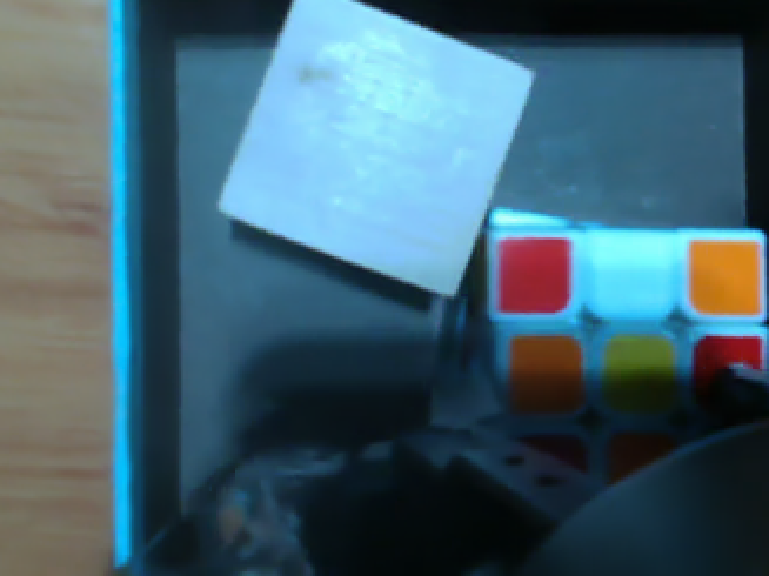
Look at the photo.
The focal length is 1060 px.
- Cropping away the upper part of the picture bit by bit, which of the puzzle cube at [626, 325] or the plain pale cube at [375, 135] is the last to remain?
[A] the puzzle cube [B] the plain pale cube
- A
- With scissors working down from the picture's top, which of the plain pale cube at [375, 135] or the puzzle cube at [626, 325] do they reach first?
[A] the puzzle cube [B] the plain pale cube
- B
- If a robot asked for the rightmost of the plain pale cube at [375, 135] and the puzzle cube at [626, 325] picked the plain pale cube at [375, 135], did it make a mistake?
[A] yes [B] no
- A
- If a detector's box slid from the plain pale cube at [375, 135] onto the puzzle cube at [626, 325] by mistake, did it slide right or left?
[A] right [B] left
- A
